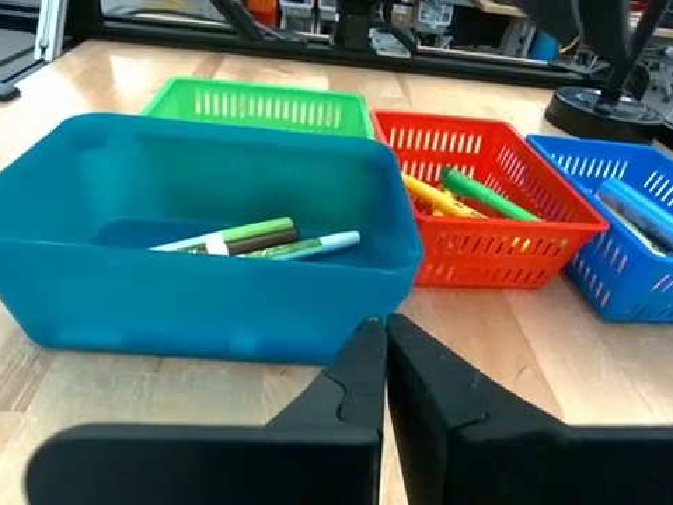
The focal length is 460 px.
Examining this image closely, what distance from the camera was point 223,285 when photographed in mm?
176

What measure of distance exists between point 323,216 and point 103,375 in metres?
0.151

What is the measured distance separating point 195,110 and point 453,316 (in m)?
0.248

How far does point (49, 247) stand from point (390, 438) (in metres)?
0.150

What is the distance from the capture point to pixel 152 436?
36mm

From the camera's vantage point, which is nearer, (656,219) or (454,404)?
(454,404)

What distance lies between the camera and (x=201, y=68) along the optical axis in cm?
56.4

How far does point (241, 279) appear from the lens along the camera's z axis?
0.174m

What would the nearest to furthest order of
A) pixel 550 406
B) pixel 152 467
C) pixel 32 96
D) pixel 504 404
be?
pixel 152 467 → pixel 504 404 → pixel 550 406 → pixel 32 96

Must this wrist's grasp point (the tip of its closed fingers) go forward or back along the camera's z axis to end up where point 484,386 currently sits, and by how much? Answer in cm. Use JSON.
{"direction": "back", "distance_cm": 3.9}

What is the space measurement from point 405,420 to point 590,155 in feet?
1.129

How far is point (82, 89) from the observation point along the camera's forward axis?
46.7 cm

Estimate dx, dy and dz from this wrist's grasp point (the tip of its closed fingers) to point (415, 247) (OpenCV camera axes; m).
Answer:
(0.023, -0.022, 0.086)

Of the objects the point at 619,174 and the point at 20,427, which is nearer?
the point at 20,427

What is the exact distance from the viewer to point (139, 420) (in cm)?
18.3

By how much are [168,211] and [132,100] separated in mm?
235

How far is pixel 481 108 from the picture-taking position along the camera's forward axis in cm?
57.1

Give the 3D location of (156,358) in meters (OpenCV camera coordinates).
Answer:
(-0.082, 0.048, 0.209)

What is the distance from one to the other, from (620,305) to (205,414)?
0.230m

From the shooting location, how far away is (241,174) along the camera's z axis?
274mm

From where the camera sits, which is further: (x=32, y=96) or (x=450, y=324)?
(x=32, y=96)

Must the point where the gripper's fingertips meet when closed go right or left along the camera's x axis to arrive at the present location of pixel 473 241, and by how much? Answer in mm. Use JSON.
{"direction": "right", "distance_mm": 62}

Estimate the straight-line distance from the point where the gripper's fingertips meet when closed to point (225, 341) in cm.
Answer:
11.0

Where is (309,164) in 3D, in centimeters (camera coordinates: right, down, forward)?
(-1.6, -5.1, 27.0)

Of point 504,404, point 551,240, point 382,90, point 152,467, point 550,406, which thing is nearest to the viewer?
point 152,467

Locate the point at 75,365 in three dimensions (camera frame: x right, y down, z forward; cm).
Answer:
(-11.5, 5.0, 20.1)

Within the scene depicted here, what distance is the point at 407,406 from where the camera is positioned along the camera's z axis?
0.084 metres
